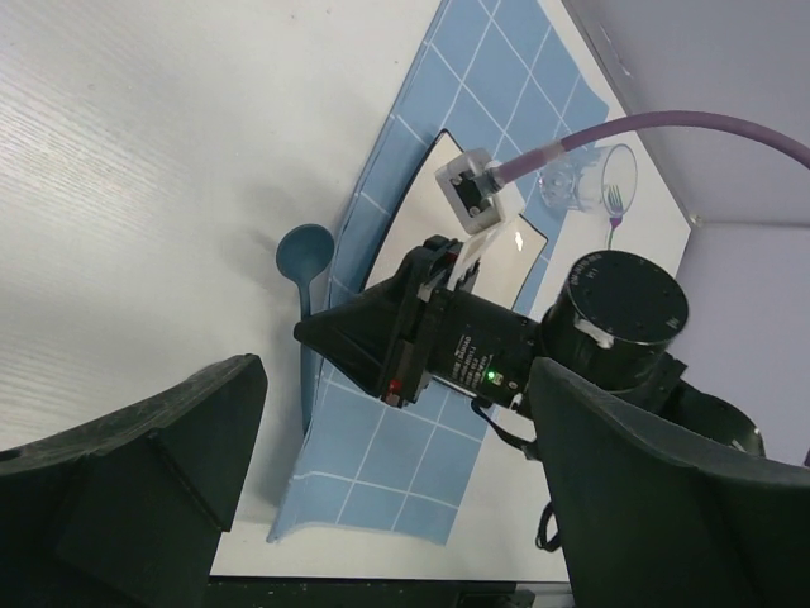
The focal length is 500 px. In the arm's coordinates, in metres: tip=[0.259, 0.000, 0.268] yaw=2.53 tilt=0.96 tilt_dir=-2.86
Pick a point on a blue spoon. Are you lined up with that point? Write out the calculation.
Blue spoon: at (305, 252)
Spot straight below the gripper: (158, 275)
Gap right in the image ≈ 0.075 m
Gap up in the image ≈ 0.016 m
Image right, in the arm's axes = (cos(yaw), sin(yaw)) = (cos(2.53), sin(2.53)) = (-0.819, 0.574)
Image up, in the arm's axes = (-sin(yaw), cos(yaw)) = (-0.574, -0.819)
Move = gap right * image right + gap up * image up = 0.075 * (-0.819, 0.574) + 0.016 * (-0.574, -0.819) = (-0.071, 0.030) m
Target = tip + move = (0.259, 0.000) + (-0.071, 0.030) = (0.188, 0.030) m
Length of the move = sqrt((-0.071)^2 + 0.030^2) = 0.077 m
Lined up (within 0.02 m)? 0.077 >= 0.02, so no
